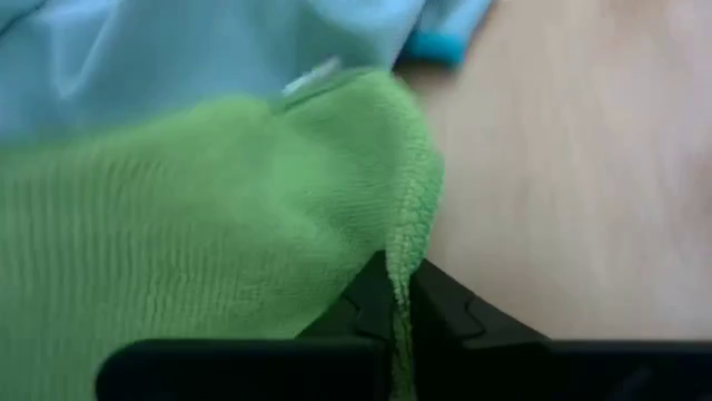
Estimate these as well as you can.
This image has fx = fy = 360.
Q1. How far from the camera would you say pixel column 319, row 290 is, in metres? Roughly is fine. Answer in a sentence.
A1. From the lens, pixel column 319, row 290 is about 0.11 m away.

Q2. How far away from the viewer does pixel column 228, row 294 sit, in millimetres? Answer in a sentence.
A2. Along the camera's viewing axis, pixel column 228, row 294 is 114 mm out.

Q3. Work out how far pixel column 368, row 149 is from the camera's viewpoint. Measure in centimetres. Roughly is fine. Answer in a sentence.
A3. Pixel column 368, row 149 sits 11 cm from the camera.

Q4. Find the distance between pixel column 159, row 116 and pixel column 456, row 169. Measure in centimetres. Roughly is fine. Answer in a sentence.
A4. Pixel column 159, row 116 and pixel column 456, row 169 sit about 11 cm from each other.

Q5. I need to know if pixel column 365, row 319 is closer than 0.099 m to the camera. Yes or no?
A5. Yes

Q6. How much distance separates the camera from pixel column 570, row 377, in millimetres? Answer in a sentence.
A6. Along the camera's viewing axis, pixel column 570, row 377 is 35 mm out.

